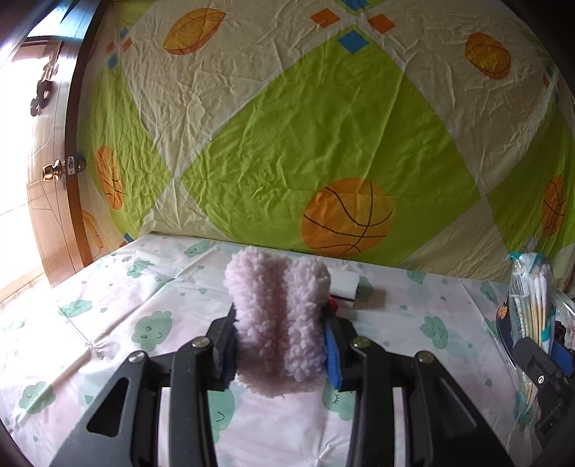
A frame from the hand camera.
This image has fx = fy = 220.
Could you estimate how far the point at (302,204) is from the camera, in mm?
about 338mm
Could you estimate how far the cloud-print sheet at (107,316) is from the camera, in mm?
about 209mm
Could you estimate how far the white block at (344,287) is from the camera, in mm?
about 271mm
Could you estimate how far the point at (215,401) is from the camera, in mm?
about 144mm
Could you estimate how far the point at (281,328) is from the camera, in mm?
about 90mm
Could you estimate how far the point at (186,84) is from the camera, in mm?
about 289mm
